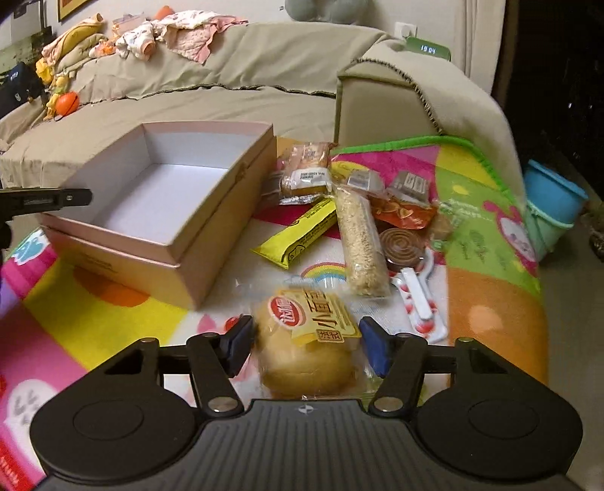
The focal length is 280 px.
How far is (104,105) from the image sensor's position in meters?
0.96

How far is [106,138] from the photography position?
2.131ft

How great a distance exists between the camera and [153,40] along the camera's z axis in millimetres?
821

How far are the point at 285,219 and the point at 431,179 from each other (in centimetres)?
21.3

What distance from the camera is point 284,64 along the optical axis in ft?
2.74

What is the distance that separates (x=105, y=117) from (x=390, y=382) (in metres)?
1.23

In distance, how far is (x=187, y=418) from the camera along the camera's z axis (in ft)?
0.16

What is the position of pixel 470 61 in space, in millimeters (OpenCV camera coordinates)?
(433, -515, 517)

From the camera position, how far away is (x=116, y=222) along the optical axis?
0.863 ft

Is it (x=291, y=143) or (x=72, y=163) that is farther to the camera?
(x=72, y=163)

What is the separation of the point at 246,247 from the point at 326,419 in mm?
204

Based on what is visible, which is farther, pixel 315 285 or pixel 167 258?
pixel 315 285

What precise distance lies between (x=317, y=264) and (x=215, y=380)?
0.17m

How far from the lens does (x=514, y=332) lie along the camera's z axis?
18.6 centimetres

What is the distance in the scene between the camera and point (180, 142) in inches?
12.24

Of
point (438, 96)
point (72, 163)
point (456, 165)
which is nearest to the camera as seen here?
point (438, 96)

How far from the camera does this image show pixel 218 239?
0.699 feet

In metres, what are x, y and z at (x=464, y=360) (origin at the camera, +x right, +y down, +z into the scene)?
(0.047, 0.031, 0.071)

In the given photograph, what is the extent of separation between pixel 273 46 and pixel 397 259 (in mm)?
974

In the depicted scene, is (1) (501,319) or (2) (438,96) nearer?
(1) (501,319)

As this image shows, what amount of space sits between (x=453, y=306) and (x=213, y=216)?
20.0 cm

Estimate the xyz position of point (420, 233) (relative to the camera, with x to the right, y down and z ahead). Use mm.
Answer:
(109, -22, 252)

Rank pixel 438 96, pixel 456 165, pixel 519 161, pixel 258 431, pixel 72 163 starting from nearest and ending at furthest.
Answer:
pixel 258 431 < pixel 438 96 < pixel 456 165 < pixel 72 163 < pixel 519 161
